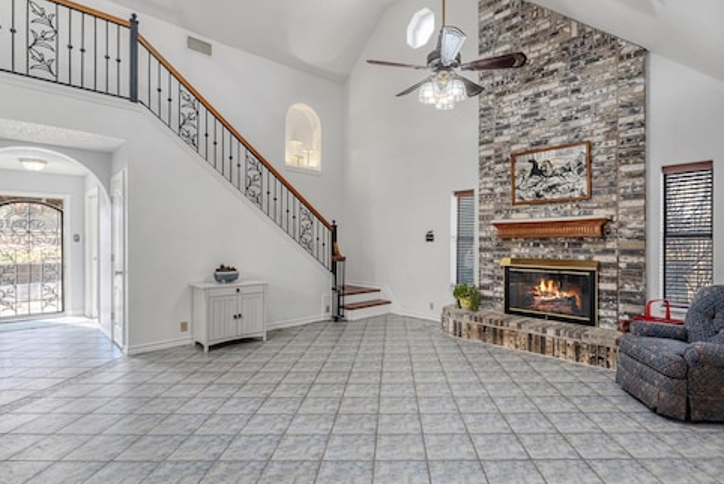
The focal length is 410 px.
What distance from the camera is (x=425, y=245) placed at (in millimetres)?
7113

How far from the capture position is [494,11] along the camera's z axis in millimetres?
6167

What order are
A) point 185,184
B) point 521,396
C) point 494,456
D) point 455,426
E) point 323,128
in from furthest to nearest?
1. point 323,128
2. point 185,184
3. point 521,396
4. point 455,426
5. point 494,456

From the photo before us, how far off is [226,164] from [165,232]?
2345 mm

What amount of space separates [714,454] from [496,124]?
4.81m

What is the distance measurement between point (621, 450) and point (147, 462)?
3.02m

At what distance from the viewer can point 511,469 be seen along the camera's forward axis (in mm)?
2397

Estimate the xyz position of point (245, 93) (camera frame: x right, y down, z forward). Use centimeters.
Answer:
(-206, -265, 762)

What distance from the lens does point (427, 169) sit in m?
7.13

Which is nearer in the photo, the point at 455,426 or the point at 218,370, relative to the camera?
the point at 455,426

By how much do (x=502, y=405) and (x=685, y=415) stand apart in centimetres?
134

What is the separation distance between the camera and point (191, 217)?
5.56m

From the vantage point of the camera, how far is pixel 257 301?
5.70m

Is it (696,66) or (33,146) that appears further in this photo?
(33,146)

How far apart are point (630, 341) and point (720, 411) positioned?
0.78 metres

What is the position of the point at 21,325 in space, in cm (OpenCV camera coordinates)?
(-529, 131, 686)

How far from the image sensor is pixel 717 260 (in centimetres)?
399

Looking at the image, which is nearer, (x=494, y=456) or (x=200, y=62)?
(x=494, y=456)

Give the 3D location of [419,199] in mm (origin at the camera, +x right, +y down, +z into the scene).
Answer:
(1046, -753, 7233)

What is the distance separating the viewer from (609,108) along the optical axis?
4.85 m

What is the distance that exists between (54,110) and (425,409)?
470 centimetres

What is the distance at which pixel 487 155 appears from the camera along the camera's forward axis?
6204mm

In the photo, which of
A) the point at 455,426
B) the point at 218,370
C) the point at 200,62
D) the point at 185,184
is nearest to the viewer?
the point at 455,426
